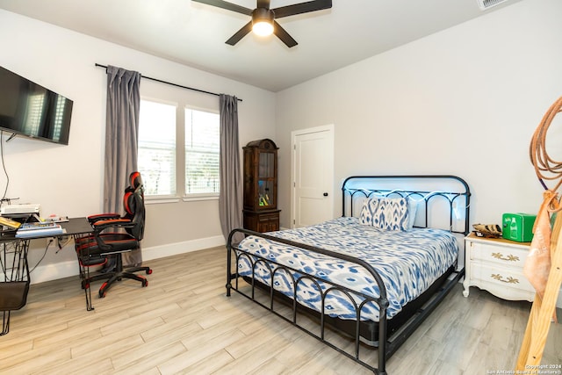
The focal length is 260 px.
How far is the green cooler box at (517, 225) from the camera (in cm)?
236.1
